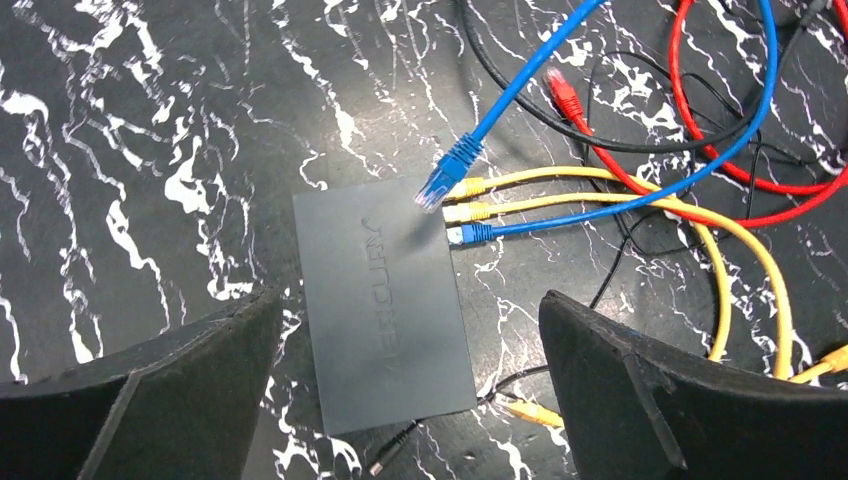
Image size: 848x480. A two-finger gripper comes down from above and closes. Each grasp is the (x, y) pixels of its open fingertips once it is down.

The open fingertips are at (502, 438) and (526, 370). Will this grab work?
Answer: Yes

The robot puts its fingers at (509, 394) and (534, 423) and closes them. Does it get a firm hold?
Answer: No

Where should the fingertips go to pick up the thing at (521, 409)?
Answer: [[516, 431], [528, 383]]

